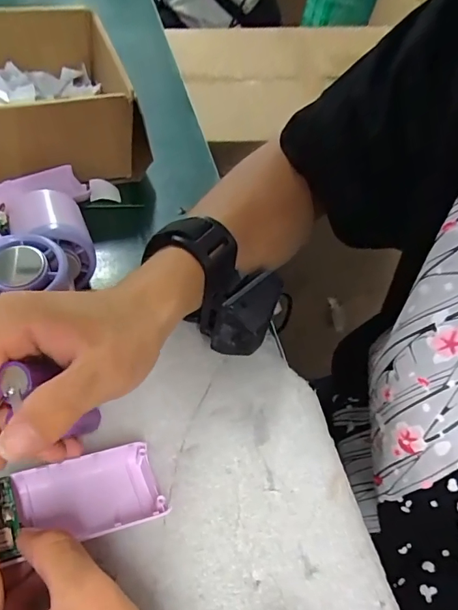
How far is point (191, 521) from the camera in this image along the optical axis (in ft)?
0.680

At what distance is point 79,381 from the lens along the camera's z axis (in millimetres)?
162

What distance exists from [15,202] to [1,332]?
22.6cm

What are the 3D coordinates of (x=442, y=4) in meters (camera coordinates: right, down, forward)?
(0.095, -0.138, 0.266)

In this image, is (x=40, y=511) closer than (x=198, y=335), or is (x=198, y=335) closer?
(x=40, y=511)

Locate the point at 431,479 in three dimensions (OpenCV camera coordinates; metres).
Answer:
(0.105, 0.099, 0.242)

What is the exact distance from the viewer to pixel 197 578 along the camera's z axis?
18.9 cm

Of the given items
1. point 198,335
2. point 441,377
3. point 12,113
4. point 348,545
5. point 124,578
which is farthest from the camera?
point 12,113

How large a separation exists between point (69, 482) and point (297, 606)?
128mm

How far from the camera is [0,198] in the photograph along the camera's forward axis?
34.4 cm

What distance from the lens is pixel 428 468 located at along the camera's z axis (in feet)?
0.797

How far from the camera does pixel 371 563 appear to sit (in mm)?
214

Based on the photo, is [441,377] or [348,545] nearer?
[348,545]

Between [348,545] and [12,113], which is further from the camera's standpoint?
[12,113]

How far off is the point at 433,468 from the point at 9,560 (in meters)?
0.222

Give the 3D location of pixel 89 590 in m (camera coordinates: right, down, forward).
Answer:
(-0.051, 0.105, 0.131)

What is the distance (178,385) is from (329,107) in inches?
8.32

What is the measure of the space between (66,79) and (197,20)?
805 millimetres

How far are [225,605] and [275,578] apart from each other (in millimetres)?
29

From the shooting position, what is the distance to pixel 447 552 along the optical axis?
236 mm

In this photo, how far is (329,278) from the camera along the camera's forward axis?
96.7 centimetres

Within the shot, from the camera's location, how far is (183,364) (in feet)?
0.917

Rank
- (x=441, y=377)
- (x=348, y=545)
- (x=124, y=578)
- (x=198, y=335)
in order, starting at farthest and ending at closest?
(x=198, y=335), (x=441, y=377), (x=348, y=545), (x=124, y=578)
